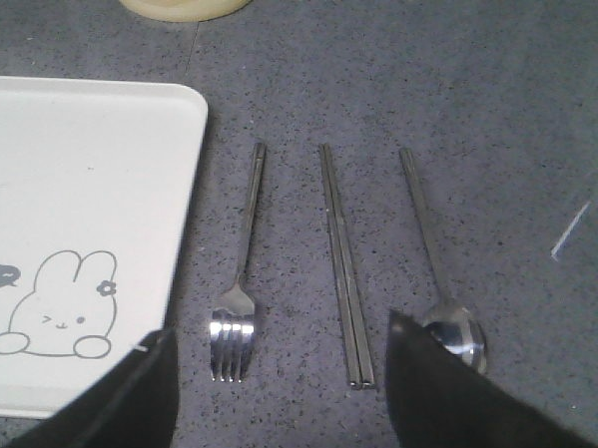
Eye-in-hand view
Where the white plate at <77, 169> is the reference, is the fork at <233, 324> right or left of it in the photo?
right
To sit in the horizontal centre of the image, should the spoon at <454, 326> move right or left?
left
